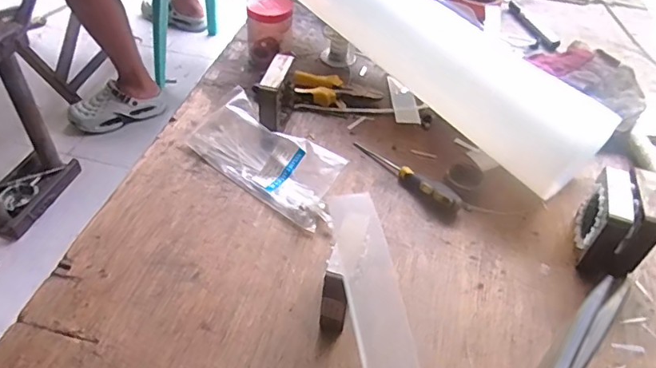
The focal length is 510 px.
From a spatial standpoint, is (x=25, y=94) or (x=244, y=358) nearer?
(x=244, y=358)

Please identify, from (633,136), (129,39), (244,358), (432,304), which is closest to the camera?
(244,358)

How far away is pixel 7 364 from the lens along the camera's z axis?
0.396 metres

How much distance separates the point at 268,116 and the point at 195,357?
25.8 centimetres

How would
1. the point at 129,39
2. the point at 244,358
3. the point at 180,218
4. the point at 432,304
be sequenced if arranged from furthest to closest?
1. the point at 129,39
2. the point at 180,218
3. the point at 432,304
4. the point at 244,358

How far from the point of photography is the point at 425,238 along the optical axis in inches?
19.83

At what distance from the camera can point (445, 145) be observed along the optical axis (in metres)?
0.601

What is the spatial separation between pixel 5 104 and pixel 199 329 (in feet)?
4.492

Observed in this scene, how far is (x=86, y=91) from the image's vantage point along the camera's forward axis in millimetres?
1657

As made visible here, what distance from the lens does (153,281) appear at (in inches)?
17.83

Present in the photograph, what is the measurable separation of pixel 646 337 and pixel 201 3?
72.03 inches

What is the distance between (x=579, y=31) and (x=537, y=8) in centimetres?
8.2

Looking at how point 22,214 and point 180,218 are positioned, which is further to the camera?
point 22,214

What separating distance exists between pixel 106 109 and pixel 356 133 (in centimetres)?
119.7

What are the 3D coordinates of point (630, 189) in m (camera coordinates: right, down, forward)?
(0.275, 0.005, 0.462)

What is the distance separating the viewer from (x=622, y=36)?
0.828 meters

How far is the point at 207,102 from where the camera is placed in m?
0.632

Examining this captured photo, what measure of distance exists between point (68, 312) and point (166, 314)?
0.265ft

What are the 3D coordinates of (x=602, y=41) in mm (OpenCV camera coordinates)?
(446, -231, 825)

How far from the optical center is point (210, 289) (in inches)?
17.78

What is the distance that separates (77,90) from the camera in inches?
64.86

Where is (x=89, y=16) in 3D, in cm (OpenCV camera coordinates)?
(-69.2, -48.8, 149.5)
